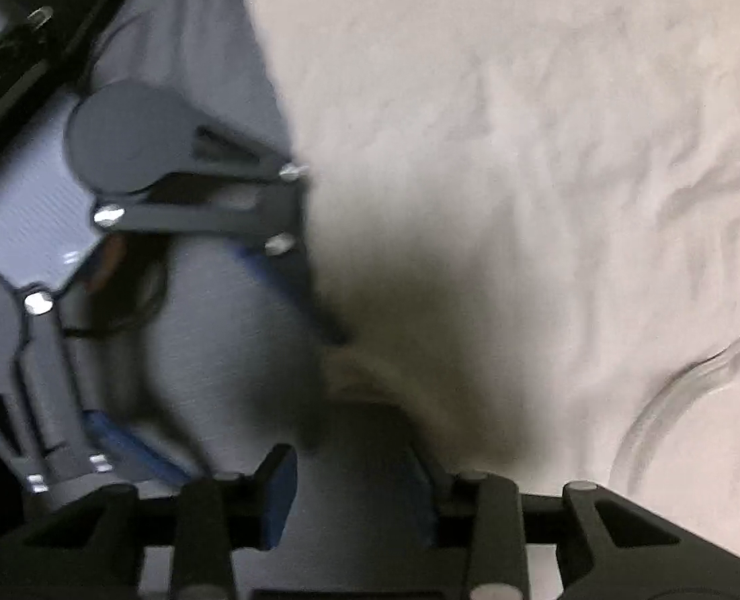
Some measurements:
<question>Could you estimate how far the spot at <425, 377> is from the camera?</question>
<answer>~21.9 cm.</answer>
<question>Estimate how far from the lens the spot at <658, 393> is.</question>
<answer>~19.8 cm.</answer>
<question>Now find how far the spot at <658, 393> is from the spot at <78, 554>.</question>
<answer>~22.5 cm.</answer>
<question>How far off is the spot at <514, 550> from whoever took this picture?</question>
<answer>~6.9 cm.</answer>
